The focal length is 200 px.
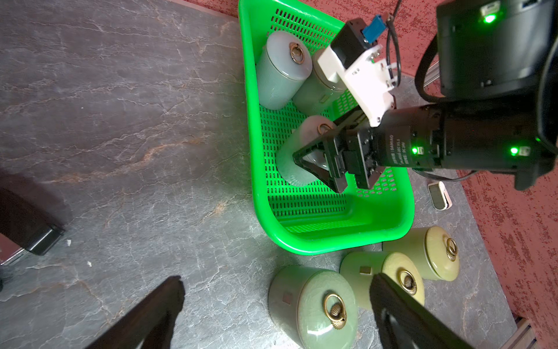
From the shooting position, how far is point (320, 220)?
33.3 cm

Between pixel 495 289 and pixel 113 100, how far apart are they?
90.4 cm

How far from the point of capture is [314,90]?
33.8 cm

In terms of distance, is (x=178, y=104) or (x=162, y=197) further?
(x=178, y=104)

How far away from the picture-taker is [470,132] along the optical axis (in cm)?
14.1

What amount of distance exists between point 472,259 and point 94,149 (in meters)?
0.809

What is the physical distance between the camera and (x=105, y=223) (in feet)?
0.721

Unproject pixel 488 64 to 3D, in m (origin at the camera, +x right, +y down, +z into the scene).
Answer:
(0.128, -0.062, 0.118)

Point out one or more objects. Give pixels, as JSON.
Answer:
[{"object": "pale grey-green tea canister", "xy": [289, 160]}]

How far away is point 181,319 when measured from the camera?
8.81 inches

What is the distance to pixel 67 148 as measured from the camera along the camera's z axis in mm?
225

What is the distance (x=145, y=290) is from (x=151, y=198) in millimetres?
97

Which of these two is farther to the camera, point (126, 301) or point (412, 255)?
point (412, 255)

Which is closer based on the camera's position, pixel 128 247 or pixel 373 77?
pixel 373 77

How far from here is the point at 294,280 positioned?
0.772 feet

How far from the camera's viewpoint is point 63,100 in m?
0.237

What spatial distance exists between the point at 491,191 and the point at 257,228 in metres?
0.733

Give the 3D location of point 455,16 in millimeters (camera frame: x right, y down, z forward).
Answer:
(110, -90, 120)
